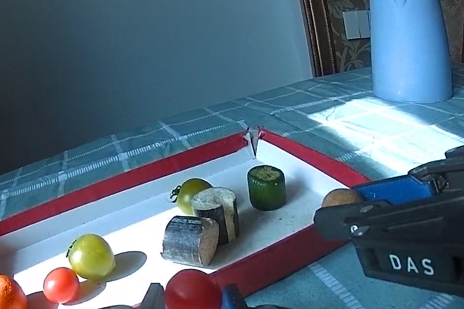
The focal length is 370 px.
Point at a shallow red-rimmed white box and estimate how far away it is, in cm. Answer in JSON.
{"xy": [126, 208], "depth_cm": 36.5}
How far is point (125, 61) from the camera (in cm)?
110.2
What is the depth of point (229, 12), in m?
1.03
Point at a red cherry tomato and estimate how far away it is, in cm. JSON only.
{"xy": [192, 293], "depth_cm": 15.3}
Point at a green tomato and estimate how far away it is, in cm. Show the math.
Pixel: (90, 257)
Edge pixels: (74, 240), (108, 274)
Apparent size = sqrt((108 - 74)**2 + (274 - 240)**2) = 48 px
True size ~ 3.6 cm
Depth = focal length * true size / apparent size = 370 * 3.6 / 48 = 27.8 cm
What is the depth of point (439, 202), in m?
0.11
